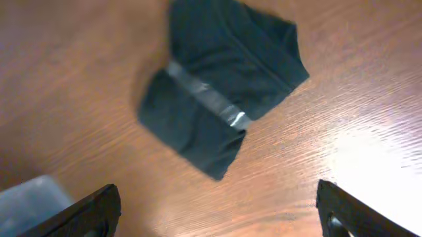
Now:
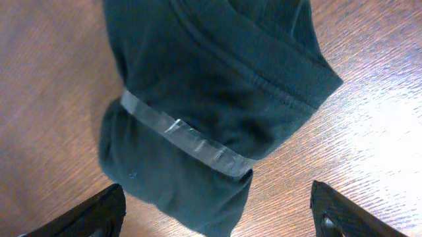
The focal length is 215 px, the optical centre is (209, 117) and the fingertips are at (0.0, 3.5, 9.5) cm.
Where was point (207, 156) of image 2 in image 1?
[219, 110]
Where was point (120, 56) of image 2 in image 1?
[172, 41]
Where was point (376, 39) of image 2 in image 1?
[334, 58]
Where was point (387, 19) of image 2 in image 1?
[341, 47]
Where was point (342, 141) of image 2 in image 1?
[308, 122]
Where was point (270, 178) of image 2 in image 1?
[256, 144]
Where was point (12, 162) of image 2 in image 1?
[60, 109]
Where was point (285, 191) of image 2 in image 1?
[266, 156]
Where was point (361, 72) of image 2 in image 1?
[323, 77]
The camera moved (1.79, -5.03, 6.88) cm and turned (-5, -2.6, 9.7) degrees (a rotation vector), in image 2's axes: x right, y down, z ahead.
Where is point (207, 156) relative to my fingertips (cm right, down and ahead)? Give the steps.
Match in image 1: (219, 110)
Lens distortion: small
Without the rotation = (219, 110) rotated by (5, 2.6, -9.7) degrees = (226, 89)
Disparity in y = 89 - 156 = -67 px
Pixels from centre = 89 - 117 = -28 px
Depth = (focal length · move down - pixels from centre · move ahead) / disparity = (215 · (-5.03) - (-28) · 6.88) / (-67) = (-1081.45 - (-192.64)) / (-67) = -888.81 / (-67) = 13.3 cm
Right of the camera = (x - centre x) · depth / focal length = (207 - 209) · 13.3 / 215 = -0.1 cm
Down from the camera = (y - centre y) · depth / focal length = (156 - 117) · 13.3 / 215 = 2.4 cm
From the fingertips = (right, down, depth) - fingertips = (-0.1, 2.4, 13.3) - (0.0, 3.5, 9.5) = (-0.1, -1.1, 3.8) cm
Is that point where the fingertips would close? no
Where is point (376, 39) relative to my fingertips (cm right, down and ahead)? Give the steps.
Match in image 1: (334, 58)
Lens distortion: small
Without the rotation = (334, 58) rotated by (5, 2.6, -9.7) degrees = (338, 13)
Disparity in x = 338 - 376 = -38 px
Pixels from centre = 338 - 209 = 129 px
Depth = (focal length · move right - pixels from centre · move ahead) / disparity = (215 · 1.79 - 129 · 6.88) / (-38) = (384.85 - 887.52) / (-38) = -502.67 / (-38) = 13.2 cm
Right of the camera ≈ 10.5 cm
Down from the camera ≈ -4.9 cm
From the fingertips = (right, down, depth) - fingertips = (10.5, -4.9, 13.2) - (0.0, 3.5, 9.5) = (10.5, -8.4, 3.7) cm
Is that point where the fingertips would close? no
